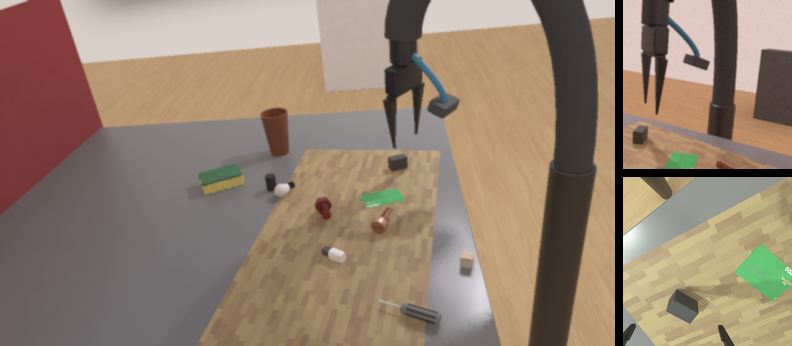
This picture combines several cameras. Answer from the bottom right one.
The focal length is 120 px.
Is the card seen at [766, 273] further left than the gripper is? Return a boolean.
False
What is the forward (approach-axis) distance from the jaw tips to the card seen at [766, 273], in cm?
Approx. 7.2cm
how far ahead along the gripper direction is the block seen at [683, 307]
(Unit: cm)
Approx. 4.4cm
